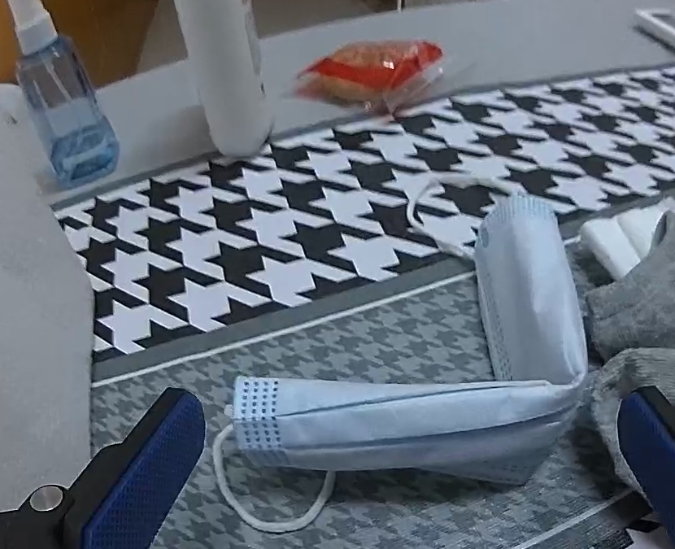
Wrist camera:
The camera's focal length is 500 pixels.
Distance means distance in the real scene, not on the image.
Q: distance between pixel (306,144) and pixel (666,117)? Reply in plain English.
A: Around 225 mm, point to point.
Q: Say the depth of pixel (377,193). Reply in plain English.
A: It's about 235 mm away.
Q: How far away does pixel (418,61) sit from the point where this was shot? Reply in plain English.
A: Approximately 276 mm.
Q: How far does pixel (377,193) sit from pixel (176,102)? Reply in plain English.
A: About 180 mm.
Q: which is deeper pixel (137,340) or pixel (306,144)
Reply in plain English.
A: It's pixel (306,144).
